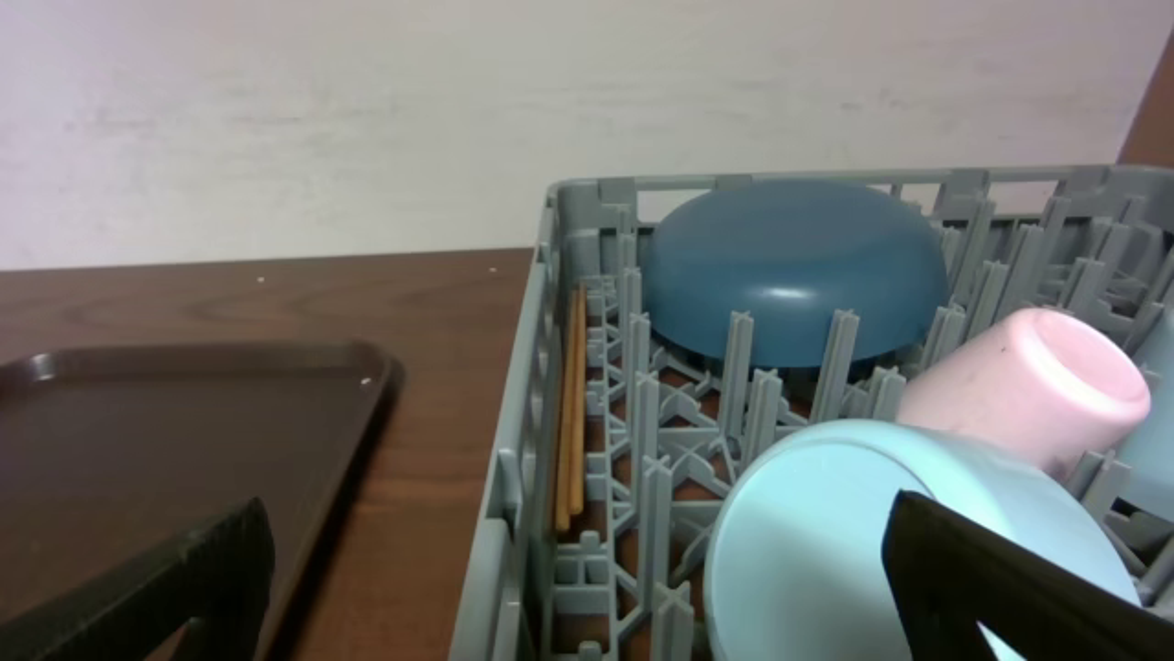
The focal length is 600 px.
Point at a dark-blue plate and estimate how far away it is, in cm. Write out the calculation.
Position in the image: (789, 276)
Edges: (642, 259), (947, 289)
Size in pixels = sqrt((947 - 642)**2 + (289 - 259)**2) = 306 px
True size ~ 18.0 cm
Distance = focal length * true size / size in pixels = 600 * 18.0 / 306 = 35.3 cm
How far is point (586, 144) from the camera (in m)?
0.57
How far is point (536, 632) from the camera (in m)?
0.23
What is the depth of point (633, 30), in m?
0.52
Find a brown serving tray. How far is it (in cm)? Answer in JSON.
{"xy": [166, 441], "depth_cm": 36.9}
